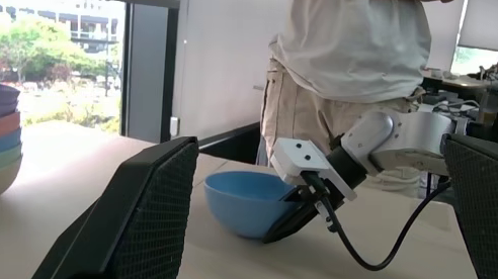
Input: Compared to 2 inches, is the blue bowl @ [245, 203] wider?
Output: Yes
Input: Range to the blue bowl @ [245, 203]?
Output: It's 16.9 inches away.
